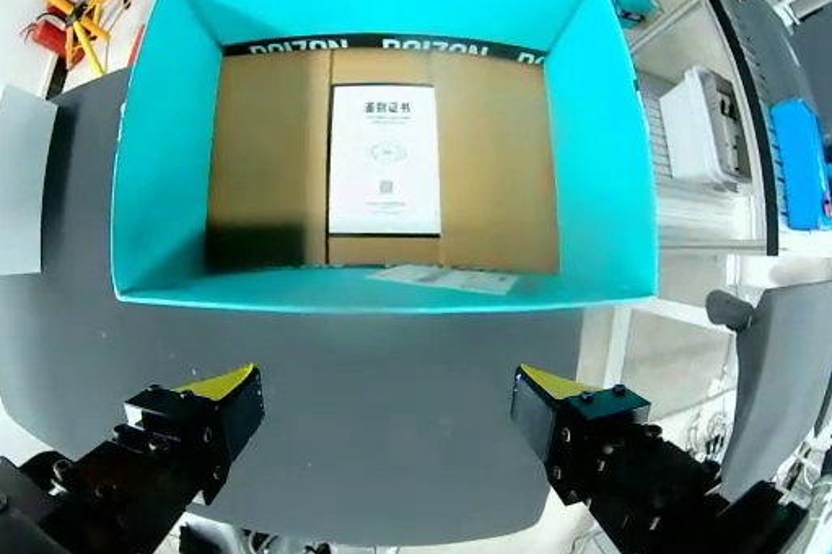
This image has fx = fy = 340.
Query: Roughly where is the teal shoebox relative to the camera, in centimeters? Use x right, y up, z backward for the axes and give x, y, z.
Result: [-20.4, 11.3, -24.1]
